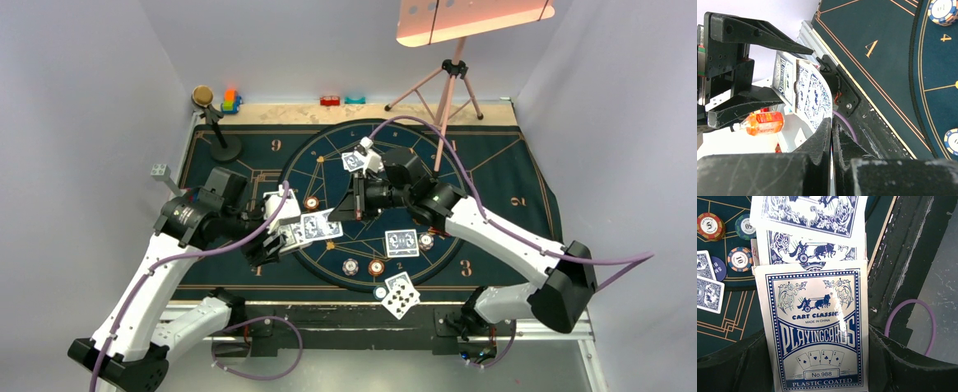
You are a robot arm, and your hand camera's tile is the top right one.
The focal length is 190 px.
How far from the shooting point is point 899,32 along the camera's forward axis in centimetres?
35.5

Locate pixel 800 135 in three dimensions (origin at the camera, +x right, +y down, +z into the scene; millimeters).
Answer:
(-104, 148, 737)

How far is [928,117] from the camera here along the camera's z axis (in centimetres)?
31.5

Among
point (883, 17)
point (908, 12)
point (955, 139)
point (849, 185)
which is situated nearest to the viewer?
point (849, 185)

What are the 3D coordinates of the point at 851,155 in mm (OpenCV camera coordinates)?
(10, 24, 76)

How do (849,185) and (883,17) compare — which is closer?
(849,185)

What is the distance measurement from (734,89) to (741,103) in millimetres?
24

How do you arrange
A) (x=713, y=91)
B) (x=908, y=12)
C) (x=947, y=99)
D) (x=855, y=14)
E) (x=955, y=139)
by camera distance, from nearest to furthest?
1. (x=713, y=91)
2. (x=955, y=139)
3. (x=947, y=99)
4. (x=908, y=12)
5. (x=855, y=14)

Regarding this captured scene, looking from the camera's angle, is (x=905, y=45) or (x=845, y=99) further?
(x=845, y=99)

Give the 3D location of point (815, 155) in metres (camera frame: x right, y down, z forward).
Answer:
(-0.005, 0.024, 0.078)

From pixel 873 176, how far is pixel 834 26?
54.2 centimetres

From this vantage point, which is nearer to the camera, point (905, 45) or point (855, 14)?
point (905, 45)

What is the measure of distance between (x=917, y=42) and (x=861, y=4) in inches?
7.26

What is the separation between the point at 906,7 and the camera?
34.0 centimetres

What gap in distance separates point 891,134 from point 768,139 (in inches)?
36.82

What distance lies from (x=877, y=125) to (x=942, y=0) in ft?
0.85

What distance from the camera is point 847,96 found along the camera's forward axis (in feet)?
1.59

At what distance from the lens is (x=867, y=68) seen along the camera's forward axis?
0.43 m

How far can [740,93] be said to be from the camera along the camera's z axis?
0.24 metres

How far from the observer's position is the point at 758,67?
71.8 centimetres

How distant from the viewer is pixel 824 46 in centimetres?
57.7

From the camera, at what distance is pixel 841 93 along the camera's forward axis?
0.51 m

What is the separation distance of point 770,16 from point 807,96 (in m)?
0.51
